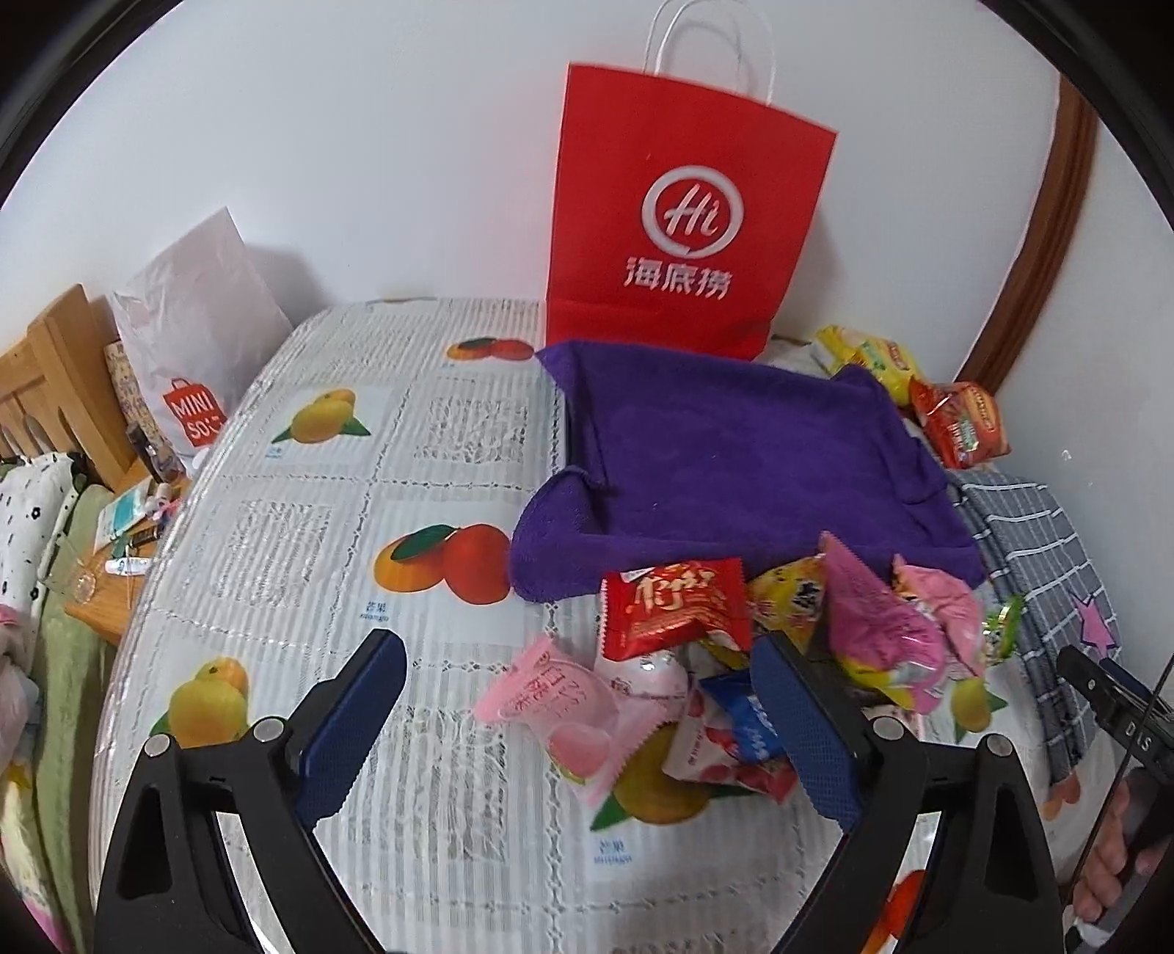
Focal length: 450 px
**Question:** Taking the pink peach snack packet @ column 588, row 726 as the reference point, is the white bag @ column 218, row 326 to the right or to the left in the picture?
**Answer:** left

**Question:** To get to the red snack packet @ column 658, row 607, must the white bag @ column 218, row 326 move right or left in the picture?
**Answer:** right

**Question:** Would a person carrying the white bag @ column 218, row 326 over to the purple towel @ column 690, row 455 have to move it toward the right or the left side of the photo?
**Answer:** right

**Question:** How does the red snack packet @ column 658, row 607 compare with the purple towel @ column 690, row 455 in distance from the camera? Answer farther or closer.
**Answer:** closer

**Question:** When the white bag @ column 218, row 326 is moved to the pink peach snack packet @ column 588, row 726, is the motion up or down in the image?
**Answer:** down

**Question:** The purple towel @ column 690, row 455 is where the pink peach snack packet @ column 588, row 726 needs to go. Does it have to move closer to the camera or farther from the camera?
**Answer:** farther

